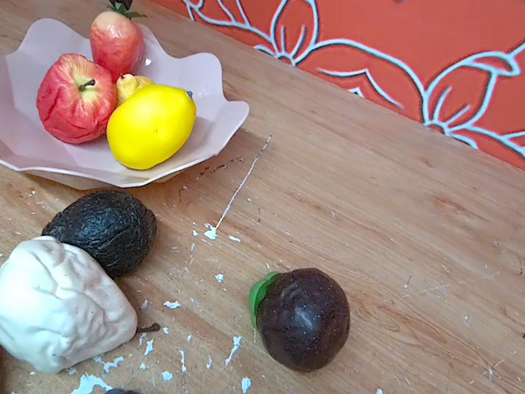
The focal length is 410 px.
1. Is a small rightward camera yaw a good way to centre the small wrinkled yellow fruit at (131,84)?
No
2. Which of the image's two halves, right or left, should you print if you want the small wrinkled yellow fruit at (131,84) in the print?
Left
